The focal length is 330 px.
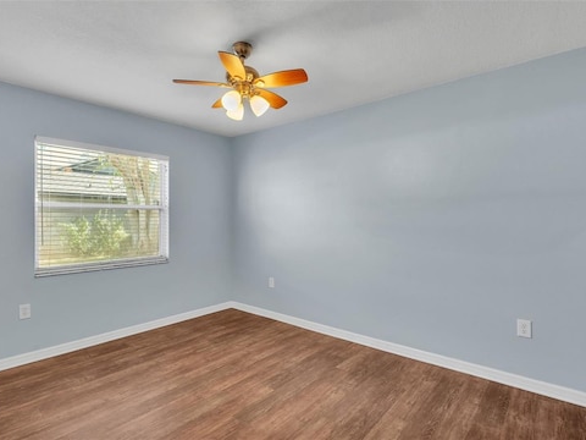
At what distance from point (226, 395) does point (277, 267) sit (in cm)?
190

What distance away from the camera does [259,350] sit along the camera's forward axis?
10.3 feet

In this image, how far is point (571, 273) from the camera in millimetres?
2375

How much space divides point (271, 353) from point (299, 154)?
2.18 metres

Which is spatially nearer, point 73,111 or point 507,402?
point 507,402

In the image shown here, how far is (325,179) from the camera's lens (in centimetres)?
365

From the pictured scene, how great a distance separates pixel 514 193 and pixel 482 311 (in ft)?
3.07

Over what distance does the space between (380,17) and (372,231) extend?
1894 millimetres

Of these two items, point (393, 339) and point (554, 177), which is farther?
point (393, 339)

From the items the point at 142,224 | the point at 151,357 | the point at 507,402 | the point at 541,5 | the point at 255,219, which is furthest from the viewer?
the point at 255,219

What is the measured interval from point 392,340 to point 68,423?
2.62 meters

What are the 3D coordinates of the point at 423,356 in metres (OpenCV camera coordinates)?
(1.14, 1.20, 3.00)

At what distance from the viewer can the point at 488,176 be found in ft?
8.81

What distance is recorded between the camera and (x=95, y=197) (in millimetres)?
3236

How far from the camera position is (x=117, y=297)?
3370 mm

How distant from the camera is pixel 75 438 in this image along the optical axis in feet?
6.04

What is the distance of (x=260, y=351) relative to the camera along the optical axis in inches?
123

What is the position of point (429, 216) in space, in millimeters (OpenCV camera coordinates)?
(1180, -27, 2976)

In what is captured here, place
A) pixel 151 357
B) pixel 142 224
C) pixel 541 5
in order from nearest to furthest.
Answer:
pixel 541 5 → pixel 151 357 → pixel 142 224

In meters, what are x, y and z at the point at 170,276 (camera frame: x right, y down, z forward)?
(-1.46, 0.67, 3.85)

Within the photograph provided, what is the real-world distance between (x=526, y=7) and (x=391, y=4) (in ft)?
2.46

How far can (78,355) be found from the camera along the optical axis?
293 centimetres

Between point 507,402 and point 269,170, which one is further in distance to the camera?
point 269,170
